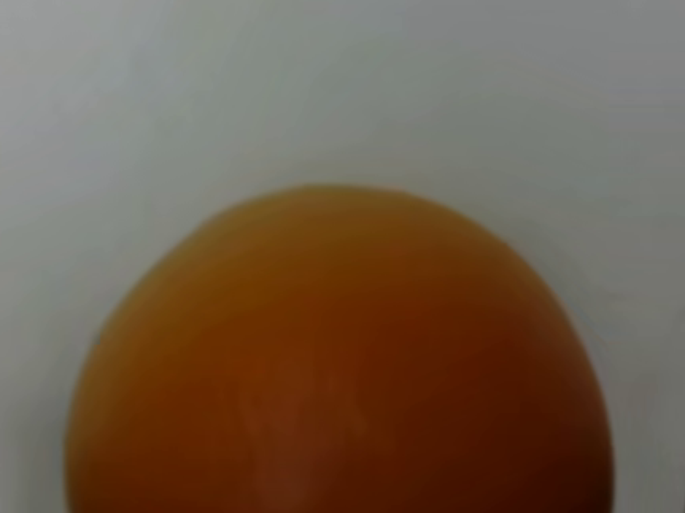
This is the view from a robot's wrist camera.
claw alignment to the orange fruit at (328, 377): Left: 0.2 centimeters; up: 2.3 centimeters
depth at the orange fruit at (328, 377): 9.6 centimeters
